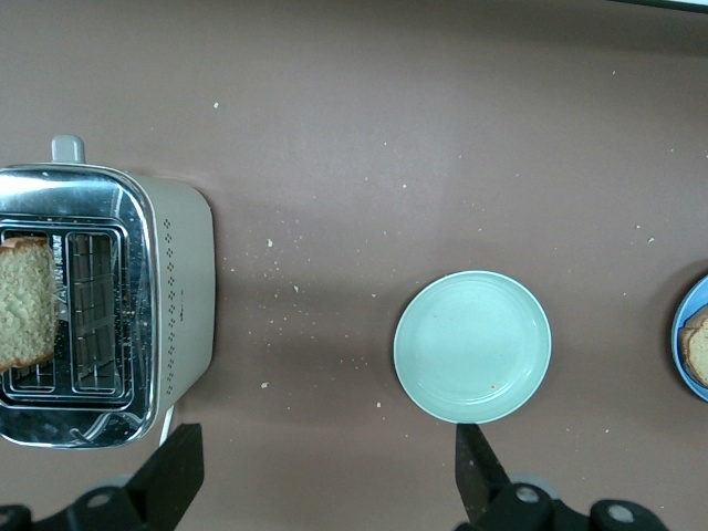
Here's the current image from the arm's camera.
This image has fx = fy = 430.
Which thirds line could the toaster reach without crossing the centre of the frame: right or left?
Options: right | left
left
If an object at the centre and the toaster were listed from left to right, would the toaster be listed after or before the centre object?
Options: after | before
before
